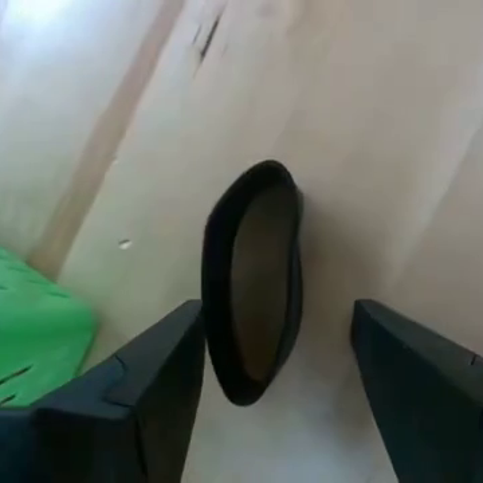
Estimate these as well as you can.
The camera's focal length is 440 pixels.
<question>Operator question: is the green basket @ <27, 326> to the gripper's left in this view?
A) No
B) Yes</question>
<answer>B</answer>
